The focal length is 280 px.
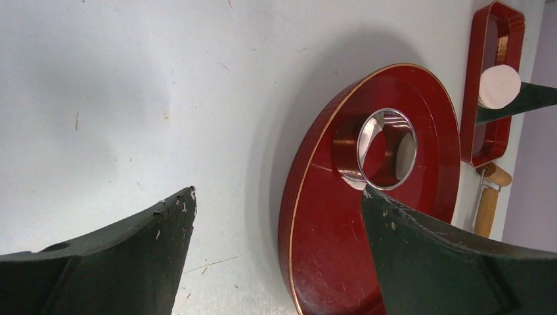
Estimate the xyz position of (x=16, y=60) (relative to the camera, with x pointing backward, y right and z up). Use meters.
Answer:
(-0.127, -0.120, 0.044)

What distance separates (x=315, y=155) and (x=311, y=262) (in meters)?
0.101

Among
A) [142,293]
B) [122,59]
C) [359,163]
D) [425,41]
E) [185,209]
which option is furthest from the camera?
[425,41]

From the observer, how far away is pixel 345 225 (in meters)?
0.287

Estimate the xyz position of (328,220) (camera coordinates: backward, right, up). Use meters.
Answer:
(-0.269, 0.046, -0.059)

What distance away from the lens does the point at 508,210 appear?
0.687m

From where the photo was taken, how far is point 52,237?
146 millimetres

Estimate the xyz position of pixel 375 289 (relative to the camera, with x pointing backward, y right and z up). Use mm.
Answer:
(-344, 116, -161)

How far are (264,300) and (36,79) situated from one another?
218 mm

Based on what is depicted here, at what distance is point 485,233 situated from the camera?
0.501 metres

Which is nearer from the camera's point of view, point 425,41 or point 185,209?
point 185,209

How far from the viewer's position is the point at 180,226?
0.411ft

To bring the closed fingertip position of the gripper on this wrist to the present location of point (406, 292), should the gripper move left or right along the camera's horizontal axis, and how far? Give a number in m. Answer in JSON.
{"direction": "right", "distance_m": 0.044}

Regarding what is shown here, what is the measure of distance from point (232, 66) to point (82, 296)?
0.518 feet

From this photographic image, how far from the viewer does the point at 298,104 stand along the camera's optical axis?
230 millimetres

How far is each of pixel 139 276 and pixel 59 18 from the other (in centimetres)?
12.9

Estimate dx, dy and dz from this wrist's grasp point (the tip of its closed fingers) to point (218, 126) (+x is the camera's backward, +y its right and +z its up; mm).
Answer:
(-42, -40, 40)

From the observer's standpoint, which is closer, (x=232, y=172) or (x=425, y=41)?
(x=232, y=172)

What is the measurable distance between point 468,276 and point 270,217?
0.177m

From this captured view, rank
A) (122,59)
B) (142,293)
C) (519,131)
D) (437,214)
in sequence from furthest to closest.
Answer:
(519,131), (437,214), (122,59), (142,293)

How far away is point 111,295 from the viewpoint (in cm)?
7.5

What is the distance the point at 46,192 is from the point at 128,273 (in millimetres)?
95

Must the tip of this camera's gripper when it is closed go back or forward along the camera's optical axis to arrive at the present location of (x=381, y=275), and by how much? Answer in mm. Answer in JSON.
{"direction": "back", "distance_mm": 30}

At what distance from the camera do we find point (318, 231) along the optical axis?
26.3cm

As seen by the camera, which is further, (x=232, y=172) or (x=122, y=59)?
(x=232, y=172)

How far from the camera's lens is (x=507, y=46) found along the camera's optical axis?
474mm

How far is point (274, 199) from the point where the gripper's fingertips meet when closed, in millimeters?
82
